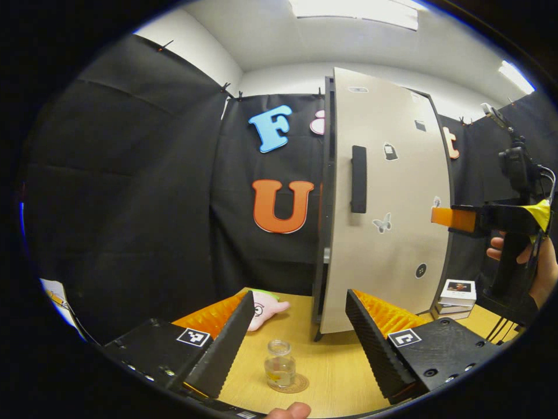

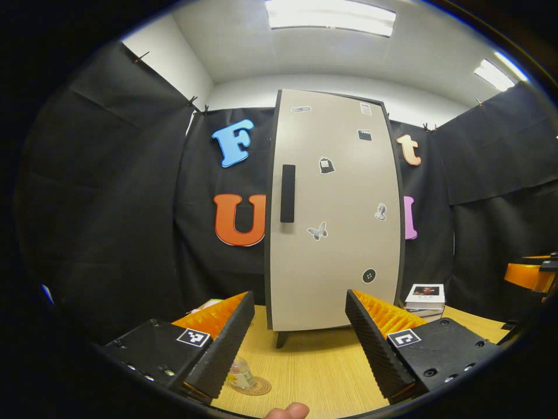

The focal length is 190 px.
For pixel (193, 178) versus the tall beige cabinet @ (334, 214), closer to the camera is the tall beige cabinet @ (334, 214).
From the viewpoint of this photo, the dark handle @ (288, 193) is 16.8 inches away.
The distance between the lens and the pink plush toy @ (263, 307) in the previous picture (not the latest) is 21.3 inches.
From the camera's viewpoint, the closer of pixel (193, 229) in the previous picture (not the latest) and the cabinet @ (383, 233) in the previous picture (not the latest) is the cabinet @ (383, 233) in the previous picture (not the latest).
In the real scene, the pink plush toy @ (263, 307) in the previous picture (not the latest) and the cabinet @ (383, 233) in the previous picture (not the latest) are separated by 18.4 inches, point to point.
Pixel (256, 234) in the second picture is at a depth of 34.7 inches.
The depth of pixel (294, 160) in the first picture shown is 36.3 inches.
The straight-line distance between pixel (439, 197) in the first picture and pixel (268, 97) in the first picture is 44.6 inches.
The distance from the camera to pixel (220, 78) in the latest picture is 60.3 inches.
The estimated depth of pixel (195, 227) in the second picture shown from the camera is 35.8 inches.
